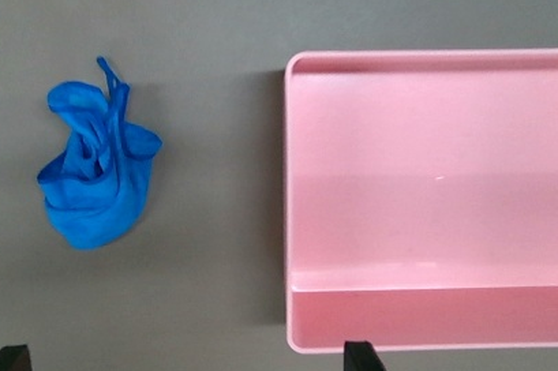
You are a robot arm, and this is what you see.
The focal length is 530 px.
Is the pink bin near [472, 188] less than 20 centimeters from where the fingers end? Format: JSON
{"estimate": false}
